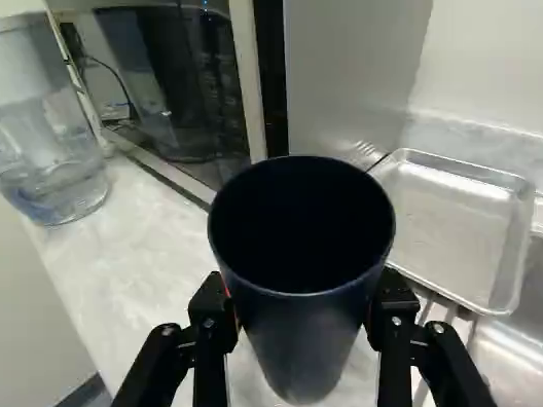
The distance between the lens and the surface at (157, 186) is 480 mm.
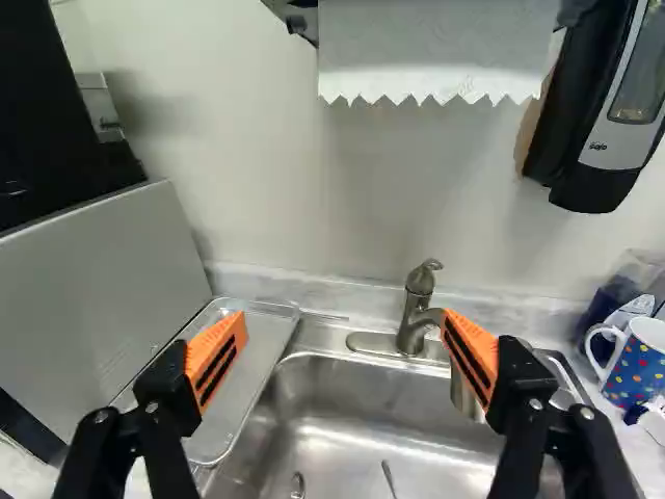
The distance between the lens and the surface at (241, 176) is 509 mm.
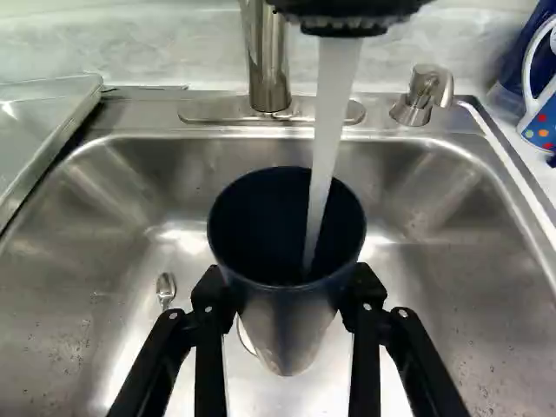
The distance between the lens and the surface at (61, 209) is 250 mm.
